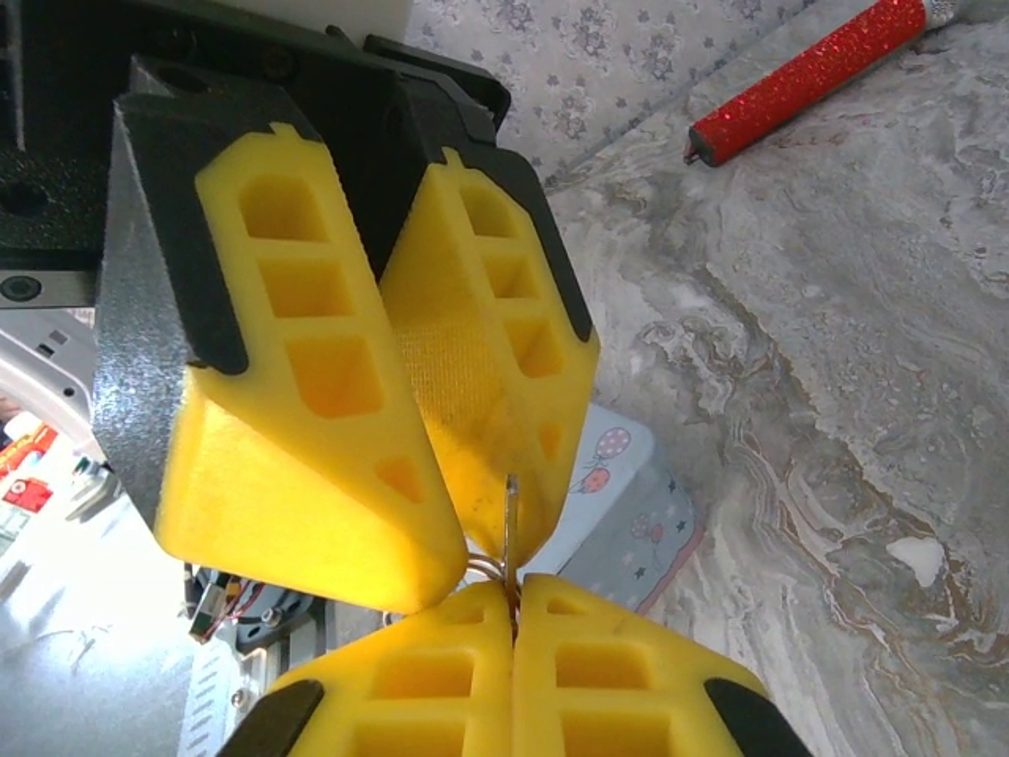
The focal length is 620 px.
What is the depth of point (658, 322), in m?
0.432
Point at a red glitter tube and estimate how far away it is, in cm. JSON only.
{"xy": [885, 27], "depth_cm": 47.2}
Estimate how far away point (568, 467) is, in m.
0.095
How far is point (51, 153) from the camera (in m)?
0.091
